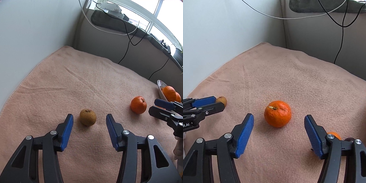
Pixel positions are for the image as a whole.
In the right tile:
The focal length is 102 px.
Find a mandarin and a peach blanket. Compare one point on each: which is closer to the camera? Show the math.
Mandarin: at (278, 114), depth ≈ 13.8 cm
Peach blanket: at (310, 78), depth ≈ 20.9 cm
Compare the depths: 13.8 < 20.9
Answer: mandarin
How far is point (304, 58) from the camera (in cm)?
26.1
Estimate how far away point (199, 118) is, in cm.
11.2
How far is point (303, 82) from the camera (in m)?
0.204
